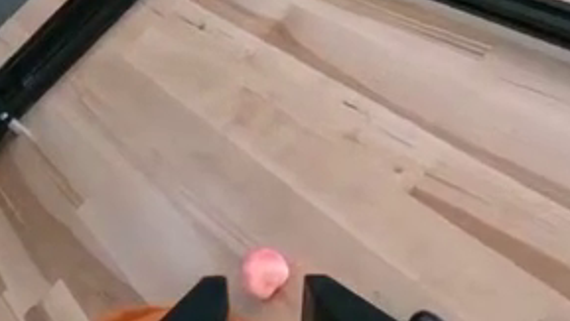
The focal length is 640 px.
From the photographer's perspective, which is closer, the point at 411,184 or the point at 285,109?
the point at 411,184

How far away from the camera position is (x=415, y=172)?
439mm

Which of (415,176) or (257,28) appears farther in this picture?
(257,28)

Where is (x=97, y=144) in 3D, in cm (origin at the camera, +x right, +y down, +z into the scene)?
(-17.7, -1.5, 58.6)

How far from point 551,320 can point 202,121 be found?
0.310 meters

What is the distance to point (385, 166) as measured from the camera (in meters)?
0.449

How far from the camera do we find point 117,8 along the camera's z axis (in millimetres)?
687

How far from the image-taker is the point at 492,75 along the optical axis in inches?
18.06

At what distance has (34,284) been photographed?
1.698 feet

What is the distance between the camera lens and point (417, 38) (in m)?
0.503

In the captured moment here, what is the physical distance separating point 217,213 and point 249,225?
0.032 metres

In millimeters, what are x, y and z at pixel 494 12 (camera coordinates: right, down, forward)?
(146, -105, 478)

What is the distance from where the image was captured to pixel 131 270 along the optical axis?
1.590 feet

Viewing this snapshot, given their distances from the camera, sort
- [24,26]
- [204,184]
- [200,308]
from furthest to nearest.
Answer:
[24,26], [204,184], [200,308]

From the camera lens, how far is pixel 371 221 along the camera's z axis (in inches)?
16.92

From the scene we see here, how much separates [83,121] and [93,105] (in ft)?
0.062

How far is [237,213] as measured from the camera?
0.476m

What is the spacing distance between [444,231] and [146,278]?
8.61 inches

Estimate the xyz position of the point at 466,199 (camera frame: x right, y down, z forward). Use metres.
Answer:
(0.112, 0.025, 0.414)

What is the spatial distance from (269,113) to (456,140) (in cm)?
15.2

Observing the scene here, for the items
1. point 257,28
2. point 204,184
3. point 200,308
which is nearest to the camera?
point 200,308

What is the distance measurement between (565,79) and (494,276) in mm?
143

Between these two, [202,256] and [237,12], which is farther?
[237,12]
